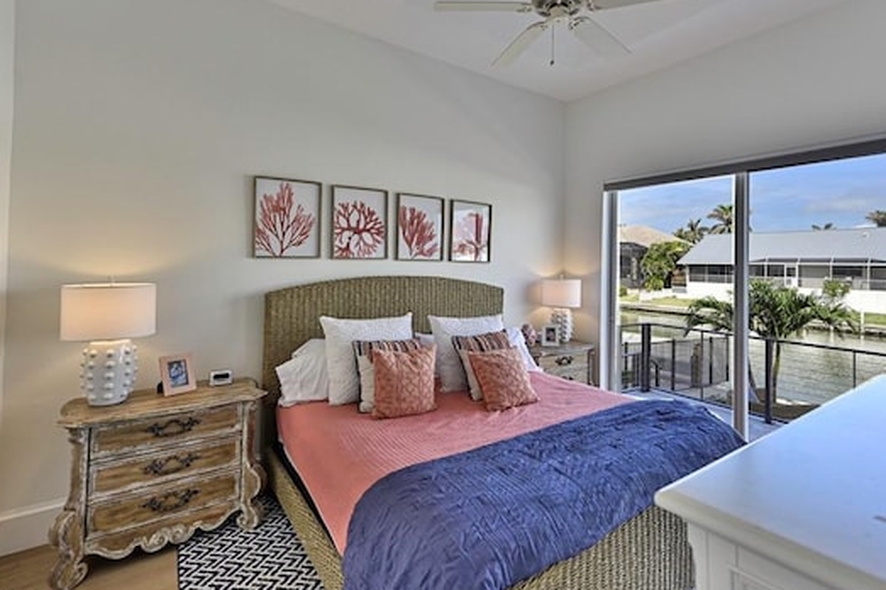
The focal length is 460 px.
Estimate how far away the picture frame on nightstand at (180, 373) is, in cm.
248.6
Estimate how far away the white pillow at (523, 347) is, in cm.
339.8
